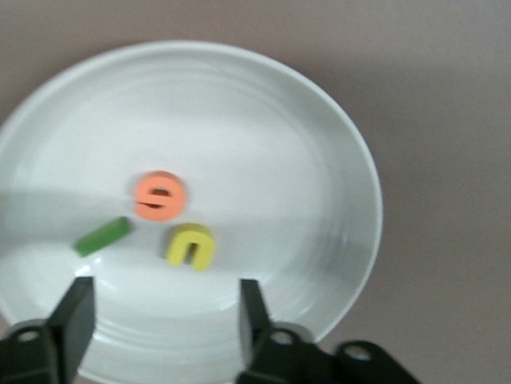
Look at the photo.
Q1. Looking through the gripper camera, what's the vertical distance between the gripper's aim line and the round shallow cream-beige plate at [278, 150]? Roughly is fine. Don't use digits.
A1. Up five centimetres

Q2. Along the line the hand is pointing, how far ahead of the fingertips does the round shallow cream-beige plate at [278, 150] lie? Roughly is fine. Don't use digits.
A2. Five centimetres

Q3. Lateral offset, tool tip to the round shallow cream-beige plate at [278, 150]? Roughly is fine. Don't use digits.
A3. Right five centimetres

